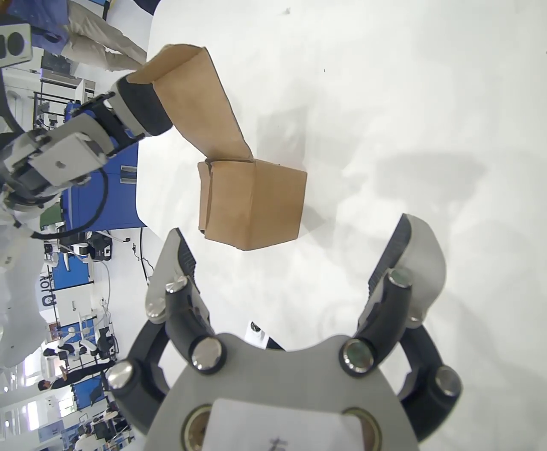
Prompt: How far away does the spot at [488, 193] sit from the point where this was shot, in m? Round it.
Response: 0.14 meters

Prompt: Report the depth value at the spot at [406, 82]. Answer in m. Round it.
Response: 0.17 meters

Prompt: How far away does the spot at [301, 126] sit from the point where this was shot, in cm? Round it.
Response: 23 centimeters

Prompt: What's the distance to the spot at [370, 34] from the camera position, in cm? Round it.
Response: 18 centimeters

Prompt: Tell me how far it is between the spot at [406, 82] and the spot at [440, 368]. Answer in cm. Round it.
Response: 20 centimeters

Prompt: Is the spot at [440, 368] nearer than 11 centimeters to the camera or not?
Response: yes

